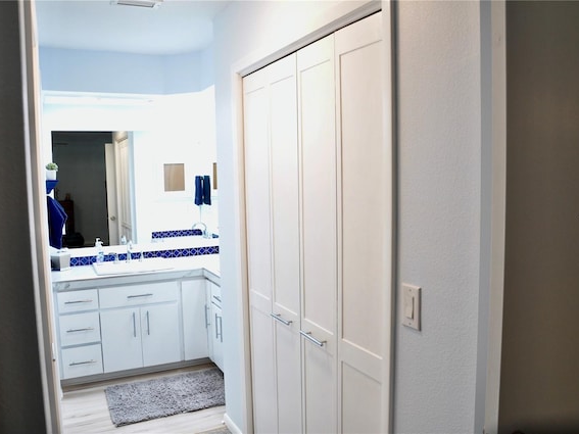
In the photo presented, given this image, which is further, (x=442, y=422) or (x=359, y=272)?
(x=359, y=272)

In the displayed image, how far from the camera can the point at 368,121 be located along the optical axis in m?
1.51

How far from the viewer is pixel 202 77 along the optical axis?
11.8 ft

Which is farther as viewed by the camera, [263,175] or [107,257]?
[107,257]

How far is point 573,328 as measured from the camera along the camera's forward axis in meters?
1.10

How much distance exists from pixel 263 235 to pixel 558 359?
1.41 meters

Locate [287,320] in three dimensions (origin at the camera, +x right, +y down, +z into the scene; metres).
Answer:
(-0.01, 0.44, 2.12)

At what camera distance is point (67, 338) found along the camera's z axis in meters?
3.48

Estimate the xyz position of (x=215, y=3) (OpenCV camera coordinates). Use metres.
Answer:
(-0.37, -1.08, 2.54)

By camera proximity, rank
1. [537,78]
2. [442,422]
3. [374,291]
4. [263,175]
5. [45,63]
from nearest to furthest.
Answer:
[537,78] → [442,422] → [374,291] → [263,175] → [45,63]

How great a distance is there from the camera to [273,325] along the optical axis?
227 cm

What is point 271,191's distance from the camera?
219 centimetres

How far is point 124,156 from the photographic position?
13.2ft

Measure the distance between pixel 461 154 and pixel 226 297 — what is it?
194cm

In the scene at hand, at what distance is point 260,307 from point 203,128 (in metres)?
2.46

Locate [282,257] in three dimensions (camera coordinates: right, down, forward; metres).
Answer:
(-0.03, 0.17, 2.13)

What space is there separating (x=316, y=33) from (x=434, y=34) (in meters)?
0.61

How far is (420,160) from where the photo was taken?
4.19ft

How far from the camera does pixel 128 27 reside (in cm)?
291

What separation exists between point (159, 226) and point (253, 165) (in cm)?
215

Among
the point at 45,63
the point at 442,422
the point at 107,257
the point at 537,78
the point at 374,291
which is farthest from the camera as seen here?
the point at 107,257

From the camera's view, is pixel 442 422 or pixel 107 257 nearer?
pixel 442 422

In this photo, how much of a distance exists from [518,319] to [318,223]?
89 cm
